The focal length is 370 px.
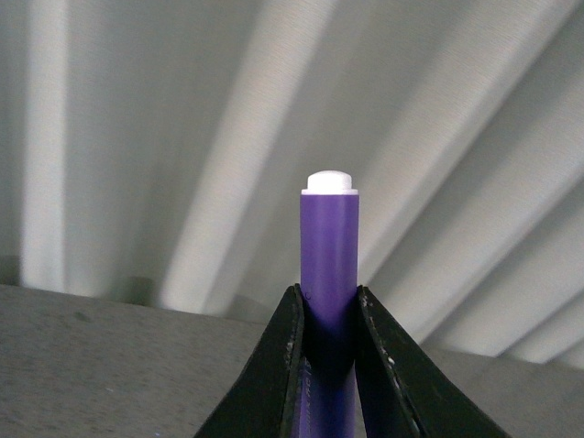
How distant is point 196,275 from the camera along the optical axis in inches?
15.67

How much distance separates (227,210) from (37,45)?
186mm

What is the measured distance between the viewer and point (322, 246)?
0.088 metres

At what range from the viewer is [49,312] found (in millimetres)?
359

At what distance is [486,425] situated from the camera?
57mm

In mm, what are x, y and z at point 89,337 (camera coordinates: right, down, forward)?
(-199, 117, 355)

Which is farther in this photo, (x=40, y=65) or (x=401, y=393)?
(x=40, y=65)

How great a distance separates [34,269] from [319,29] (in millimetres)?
357

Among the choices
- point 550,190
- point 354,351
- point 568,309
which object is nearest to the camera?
point 354,351

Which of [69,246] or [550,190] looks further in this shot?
[550,190]

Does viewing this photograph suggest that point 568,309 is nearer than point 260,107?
No

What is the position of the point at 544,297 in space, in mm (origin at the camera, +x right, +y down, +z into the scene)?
(370, 115, 531)

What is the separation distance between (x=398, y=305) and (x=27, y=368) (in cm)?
42.5

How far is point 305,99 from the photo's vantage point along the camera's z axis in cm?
29.6

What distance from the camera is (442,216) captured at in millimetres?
441

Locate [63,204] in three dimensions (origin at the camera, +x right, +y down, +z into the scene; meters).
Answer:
(-0.195, -0.012, 0.309)

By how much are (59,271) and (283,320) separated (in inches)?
14.33

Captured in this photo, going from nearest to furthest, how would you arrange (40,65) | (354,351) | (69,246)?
(354,351), (40,65), (69,246)

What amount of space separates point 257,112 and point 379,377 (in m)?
0.256

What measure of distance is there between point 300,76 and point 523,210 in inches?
11.74

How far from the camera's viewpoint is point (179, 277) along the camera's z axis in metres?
0.409

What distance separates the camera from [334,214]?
0.087m

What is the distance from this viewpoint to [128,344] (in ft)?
1.203
